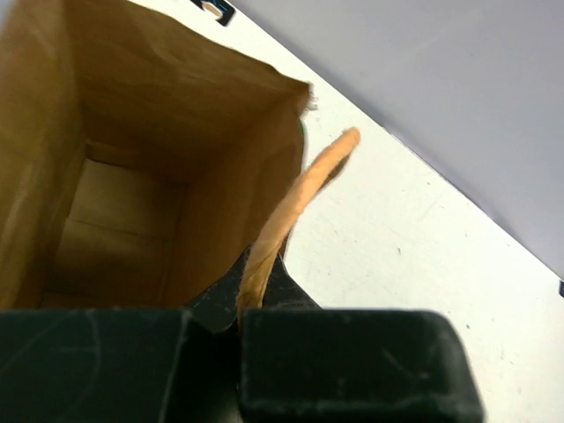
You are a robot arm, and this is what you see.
the surface at (356, 186) depth	52.8 cm
the surface at (203, 165) distance to camera	31.7 cm
range the surface at (457, 383) to the surface at (203, 165)	30.5 cm
the surface at (27, 75) distance from lens	15.6 cm
